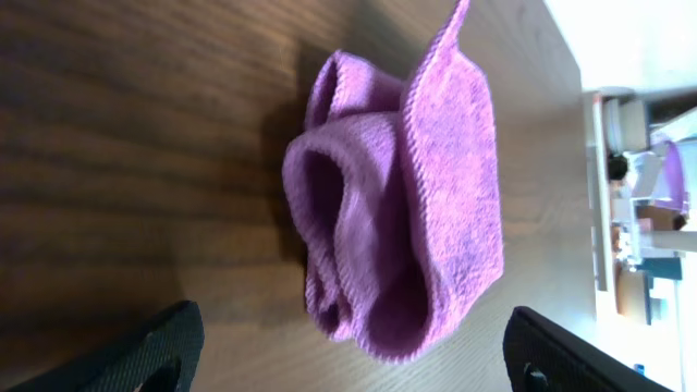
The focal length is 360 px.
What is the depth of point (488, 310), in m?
0.292
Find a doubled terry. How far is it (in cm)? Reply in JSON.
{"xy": [390, 184], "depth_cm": 11.9}
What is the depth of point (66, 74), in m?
0.085
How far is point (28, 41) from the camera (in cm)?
8.0
